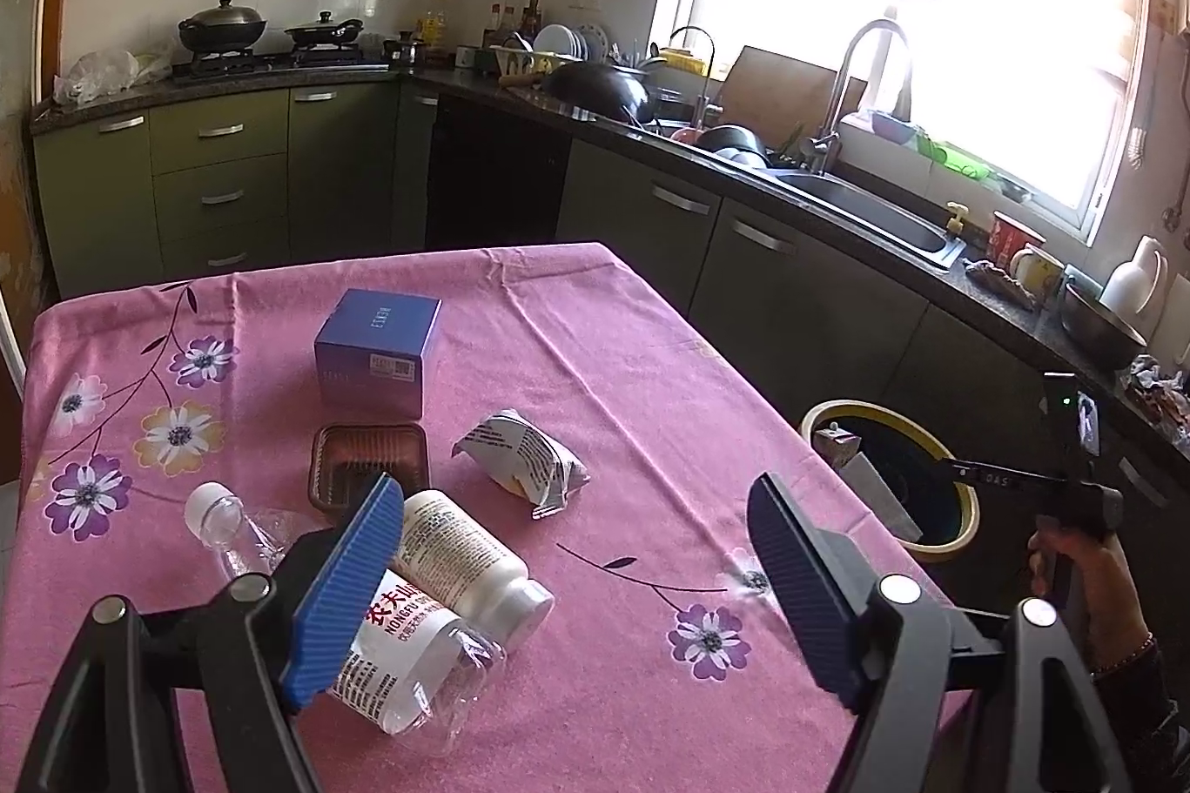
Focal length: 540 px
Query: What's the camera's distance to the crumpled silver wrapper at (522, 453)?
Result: Its depth is about 31.8 centimeters.
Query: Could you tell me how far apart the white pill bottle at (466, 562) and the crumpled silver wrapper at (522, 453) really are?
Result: They're about 10.0 centimeters apart.
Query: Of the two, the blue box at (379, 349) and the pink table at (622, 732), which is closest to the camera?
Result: The pink table is closer.
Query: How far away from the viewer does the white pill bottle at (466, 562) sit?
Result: The camera is 22.5 centimeters from the white pill bottle at (466, 562).
